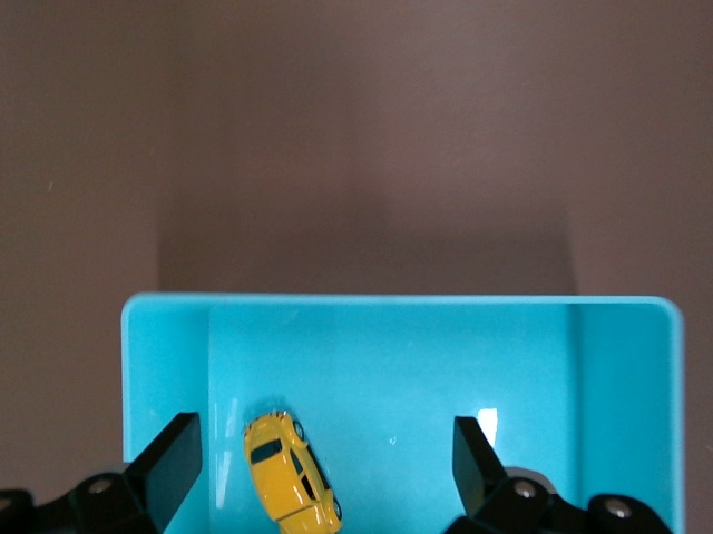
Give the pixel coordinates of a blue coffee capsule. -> I'd need a view that shows the blue coffee capsule, and this one doesn't.
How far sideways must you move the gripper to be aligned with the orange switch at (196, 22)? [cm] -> I can't tell, because I don't see any orange switch.
